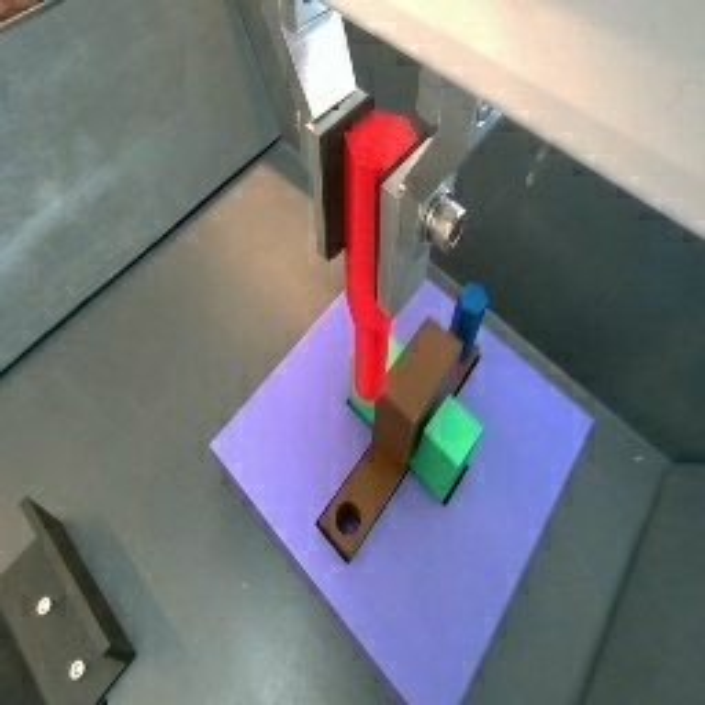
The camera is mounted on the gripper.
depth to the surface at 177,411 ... 42.1 cm
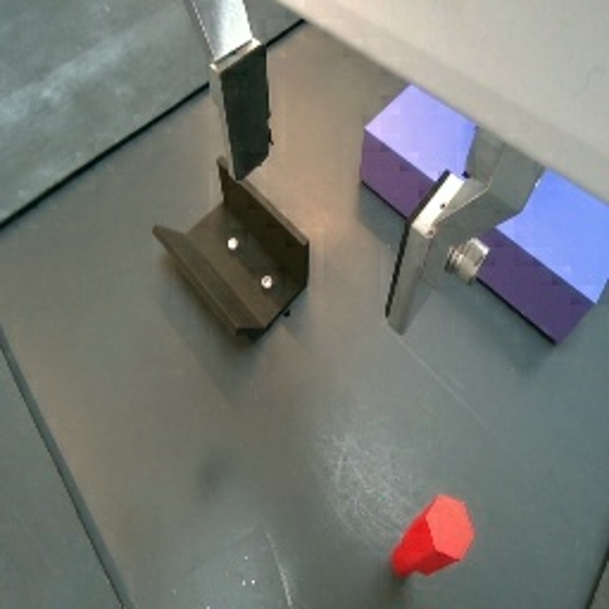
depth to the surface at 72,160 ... 41.7 cm
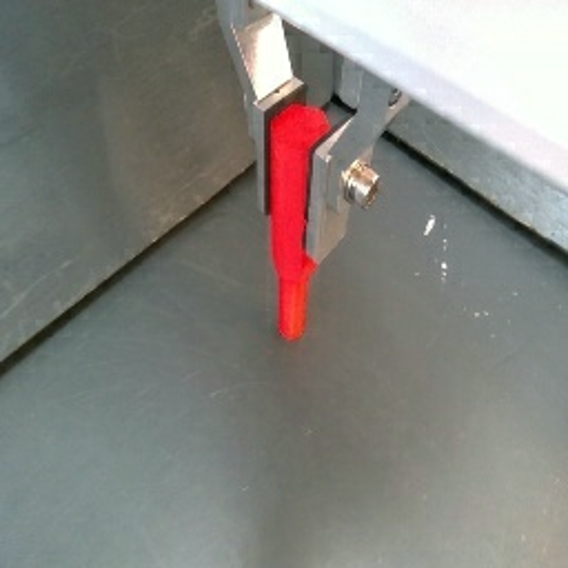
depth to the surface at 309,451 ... 16.9 cm
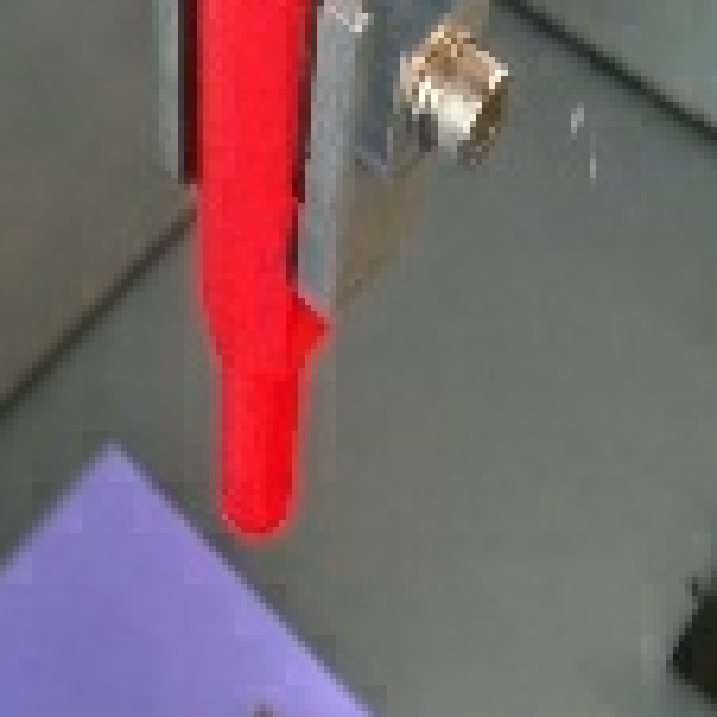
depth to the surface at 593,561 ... 43.9 cm
